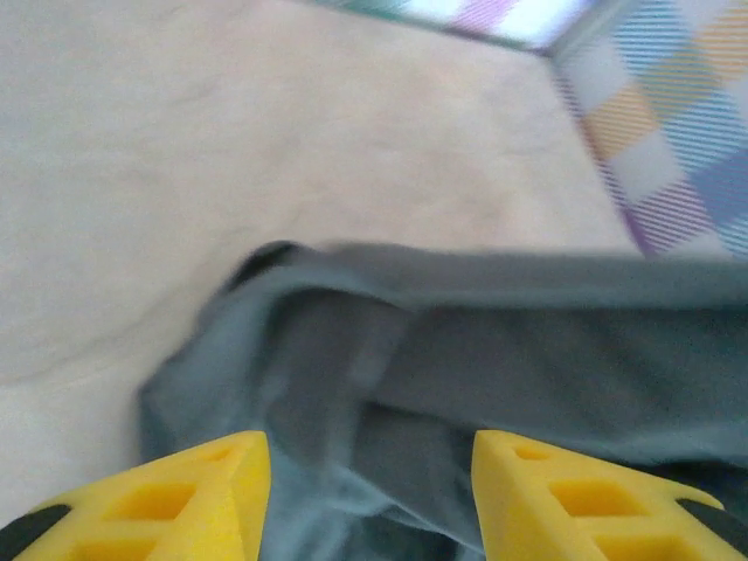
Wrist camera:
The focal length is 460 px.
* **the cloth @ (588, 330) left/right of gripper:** right
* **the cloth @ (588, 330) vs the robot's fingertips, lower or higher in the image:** higher
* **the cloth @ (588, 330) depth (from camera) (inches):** 6.4
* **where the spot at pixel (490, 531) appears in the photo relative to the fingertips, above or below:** below
